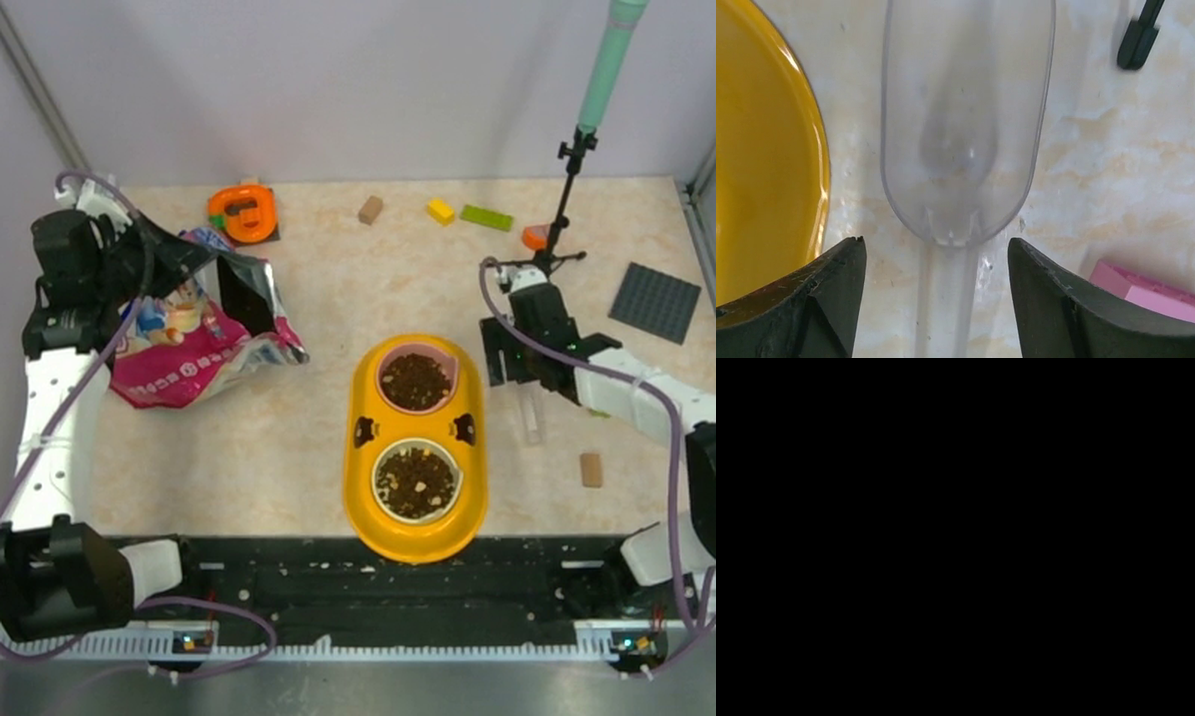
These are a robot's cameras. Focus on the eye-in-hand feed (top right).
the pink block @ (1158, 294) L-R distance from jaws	10.3 cm to the right
